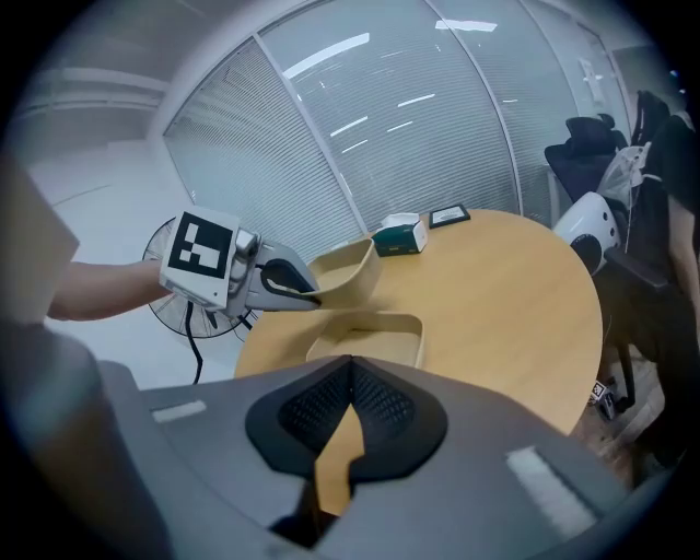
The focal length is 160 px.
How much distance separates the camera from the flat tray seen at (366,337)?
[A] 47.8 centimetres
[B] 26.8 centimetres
[B]
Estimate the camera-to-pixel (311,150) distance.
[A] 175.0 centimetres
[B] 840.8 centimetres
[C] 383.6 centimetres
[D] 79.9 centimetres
[D]
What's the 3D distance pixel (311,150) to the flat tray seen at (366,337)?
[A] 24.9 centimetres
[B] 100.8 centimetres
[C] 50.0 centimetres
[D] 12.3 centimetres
[B]
